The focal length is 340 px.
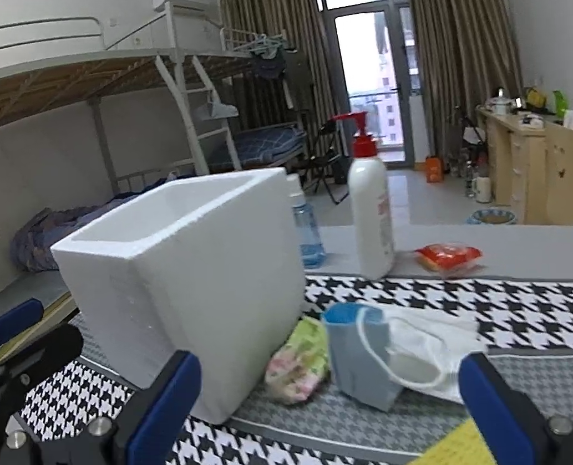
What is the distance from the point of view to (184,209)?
1.264 feet

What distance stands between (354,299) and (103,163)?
2.719 m

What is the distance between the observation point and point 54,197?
2062 millimetres

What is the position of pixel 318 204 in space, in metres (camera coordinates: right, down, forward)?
(0.289, -0.262, 3.129)

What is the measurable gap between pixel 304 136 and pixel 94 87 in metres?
2.355

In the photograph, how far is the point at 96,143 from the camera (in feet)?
7.899

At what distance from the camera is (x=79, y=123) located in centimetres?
224.5

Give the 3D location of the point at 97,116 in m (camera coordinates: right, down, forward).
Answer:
(-1.571, -0.970, 2.383)

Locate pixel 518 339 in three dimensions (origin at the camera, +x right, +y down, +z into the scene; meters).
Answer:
(0.212, 0.096, 0.248)

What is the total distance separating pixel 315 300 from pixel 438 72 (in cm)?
356.8

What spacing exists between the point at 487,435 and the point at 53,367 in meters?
0.173

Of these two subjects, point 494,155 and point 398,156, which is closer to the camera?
point 494,155

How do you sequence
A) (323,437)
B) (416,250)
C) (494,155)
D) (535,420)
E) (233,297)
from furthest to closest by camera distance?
(494,155), (416,250), (233,297), (323,437), (535,420)

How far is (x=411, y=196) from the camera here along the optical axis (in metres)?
2.894

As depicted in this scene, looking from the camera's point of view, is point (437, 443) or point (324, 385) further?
point (324, 385)

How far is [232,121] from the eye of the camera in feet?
13.181

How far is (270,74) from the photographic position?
9.501 ft

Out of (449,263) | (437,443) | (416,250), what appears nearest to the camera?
(437,443)

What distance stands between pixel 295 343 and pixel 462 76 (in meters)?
3.733

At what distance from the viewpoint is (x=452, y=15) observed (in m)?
2.756

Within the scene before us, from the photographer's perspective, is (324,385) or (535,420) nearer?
(535,420)

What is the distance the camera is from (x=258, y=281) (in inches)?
11.24

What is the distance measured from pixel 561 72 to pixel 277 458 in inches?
110.03
